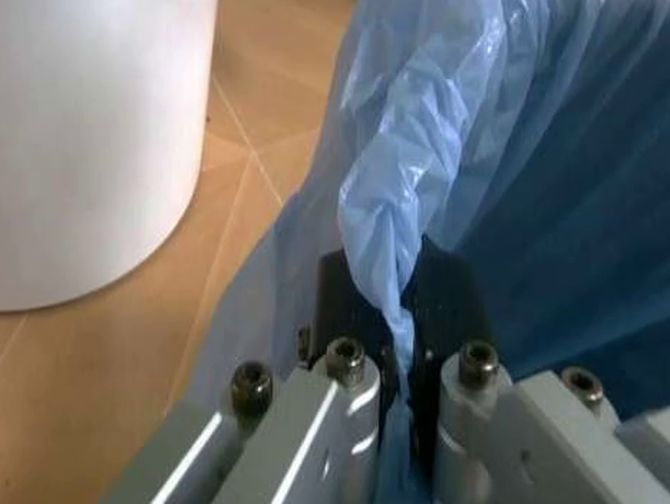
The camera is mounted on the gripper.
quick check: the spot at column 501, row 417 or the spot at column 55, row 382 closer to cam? The spot at column 501, row 417.
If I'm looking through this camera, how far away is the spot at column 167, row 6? 33 cm.
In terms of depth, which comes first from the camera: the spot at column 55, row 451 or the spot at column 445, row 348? The spot at column 445, row 348.
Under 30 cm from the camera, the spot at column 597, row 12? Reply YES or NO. YES.
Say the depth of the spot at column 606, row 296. 20 cm.
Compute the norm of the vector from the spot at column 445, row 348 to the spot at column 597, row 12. 11 cm.
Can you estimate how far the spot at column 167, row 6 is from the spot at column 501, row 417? 33 cm.
